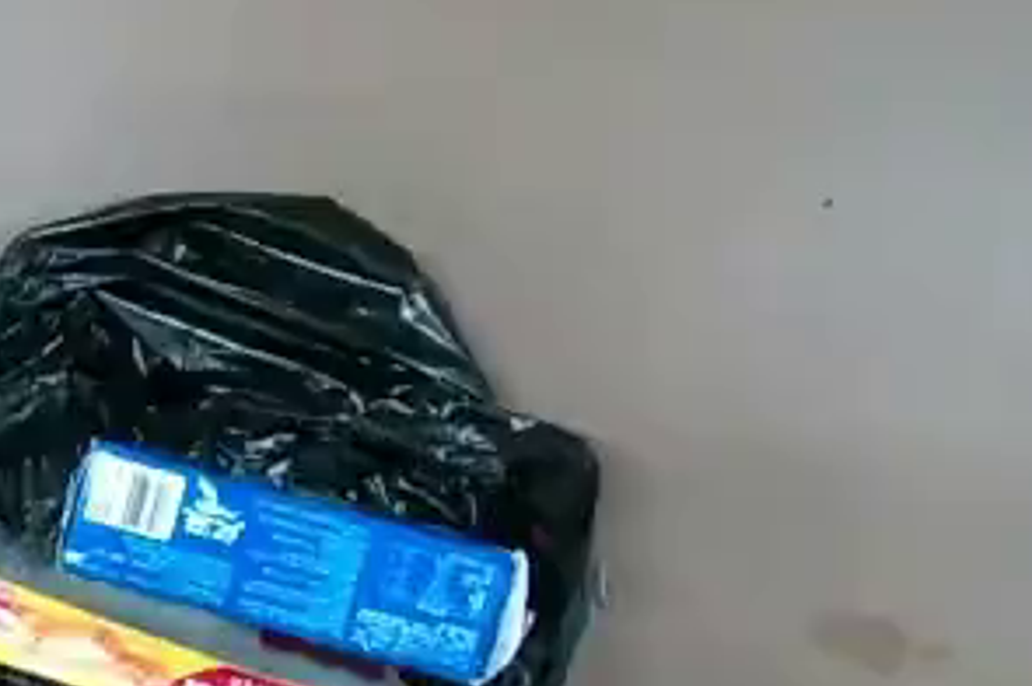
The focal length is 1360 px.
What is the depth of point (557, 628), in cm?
54.4
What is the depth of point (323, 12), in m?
0.552
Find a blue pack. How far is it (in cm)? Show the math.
Pixel: (418, 596)
Endpoints: (67, 503), (523, 626)
Apparent size = sqrt((523 - 67)^2 + (626 - 503)^2) = 472 px
Actual size ≈ 18.7 cm
Depth = focal length * actual size / apparent size = 1360 * 18.7 / 472 = 53.9 cm
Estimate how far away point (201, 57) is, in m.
0.554
